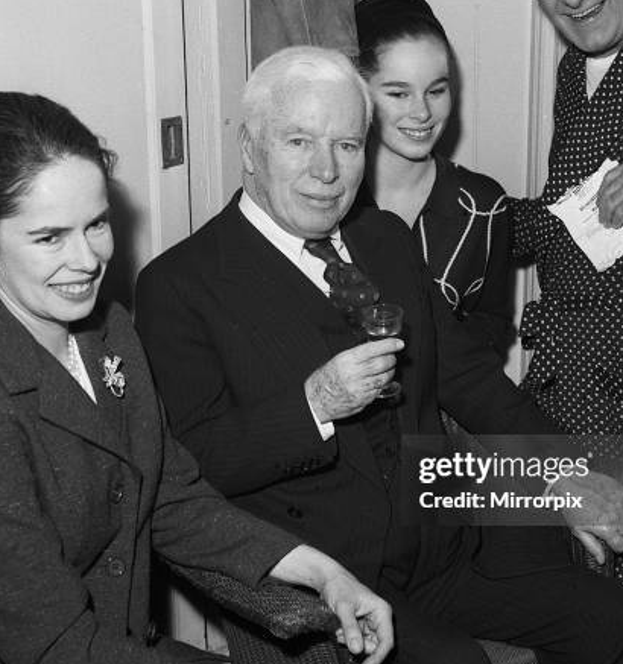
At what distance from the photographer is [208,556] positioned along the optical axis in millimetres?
2046

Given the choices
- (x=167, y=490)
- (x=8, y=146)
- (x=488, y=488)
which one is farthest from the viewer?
(x=488, y=488)

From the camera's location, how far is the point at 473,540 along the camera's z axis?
244cm

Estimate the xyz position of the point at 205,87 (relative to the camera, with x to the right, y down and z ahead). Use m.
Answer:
(-0.25, -0.59, 2.84)

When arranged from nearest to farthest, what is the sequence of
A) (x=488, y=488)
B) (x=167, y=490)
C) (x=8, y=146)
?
(x=8, y=146) < (x=167, y=490) < (x=488, y=488)

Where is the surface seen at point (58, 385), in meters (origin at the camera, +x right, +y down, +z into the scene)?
(-0.38, 0.08, 1.79)

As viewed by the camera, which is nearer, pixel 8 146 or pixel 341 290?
pixel 8 146

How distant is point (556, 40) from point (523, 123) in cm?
27

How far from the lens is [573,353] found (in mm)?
2687

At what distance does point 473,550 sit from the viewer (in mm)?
2424

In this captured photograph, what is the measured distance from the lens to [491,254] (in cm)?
295

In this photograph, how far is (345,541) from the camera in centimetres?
222

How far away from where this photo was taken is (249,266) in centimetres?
228

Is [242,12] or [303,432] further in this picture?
[242,12]

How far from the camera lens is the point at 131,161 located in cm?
266

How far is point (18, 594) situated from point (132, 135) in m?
1.28

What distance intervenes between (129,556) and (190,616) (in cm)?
118

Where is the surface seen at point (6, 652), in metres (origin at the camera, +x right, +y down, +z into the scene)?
(-0.43, 0.45, 1.68)

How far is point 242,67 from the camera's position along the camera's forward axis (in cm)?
294

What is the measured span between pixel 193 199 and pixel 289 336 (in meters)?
0.76

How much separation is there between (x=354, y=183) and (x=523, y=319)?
72cm

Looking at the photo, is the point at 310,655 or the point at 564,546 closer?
the point at 310,655

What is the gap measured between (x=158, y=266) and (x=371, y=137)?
2.58ft
